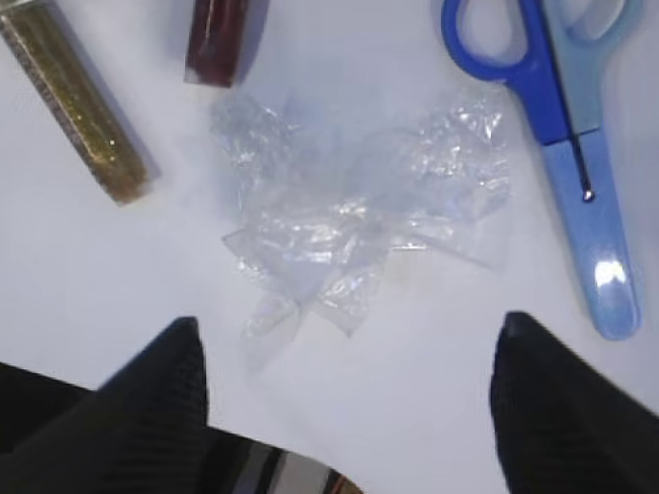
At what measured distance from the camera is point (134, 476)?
86 millimetres

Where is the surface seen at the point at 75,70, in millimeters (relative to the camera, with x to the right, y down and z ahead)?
(-74, -52, 189)

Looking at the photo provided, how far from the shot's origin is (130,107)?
0.655 ft

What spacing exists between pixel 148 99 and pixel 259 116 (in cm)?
3.4

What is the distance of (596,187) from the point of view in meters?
0.19

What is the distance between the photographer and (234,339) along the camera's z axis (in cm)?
22.6

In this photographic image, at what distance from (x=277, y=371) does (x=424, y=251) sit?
6.8cm

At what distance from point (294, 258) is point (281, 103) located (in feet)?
0.17

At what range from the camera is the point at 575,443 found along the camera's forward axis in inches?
3.30

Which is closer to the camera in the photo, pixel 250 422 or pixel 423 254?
pixel 423 254

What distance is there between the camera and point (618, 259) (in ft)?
0.64

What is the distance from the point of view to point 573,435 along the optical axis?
8.5 cm

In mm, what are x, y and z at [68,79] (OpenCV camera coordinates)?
(-75, -49, 188)

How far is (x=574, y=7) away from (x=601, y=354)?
0.11 meters

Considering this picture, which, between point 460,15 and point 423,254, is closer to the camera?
point 460,15

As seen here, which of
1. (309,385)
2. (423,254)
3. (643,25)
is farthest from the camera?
(309,385)

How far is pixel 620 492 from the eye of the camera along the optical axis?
0.07 metres

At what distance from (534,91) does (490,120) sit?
0.02m

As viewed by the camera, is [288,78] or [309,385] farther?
[309,385]

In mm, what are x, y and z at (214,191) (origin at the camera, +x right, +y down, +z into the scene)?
(-37, -18, 207)

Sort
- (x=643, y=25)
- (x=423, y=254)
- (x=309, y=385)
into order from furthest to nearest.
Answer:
1. (x=309, y=385)
2. (x=423, y=254)
3. (x=643, y=25)

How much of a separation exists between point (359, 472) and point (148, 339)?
0.293ft

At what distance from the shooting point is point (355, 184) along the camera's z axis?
201 millimetres
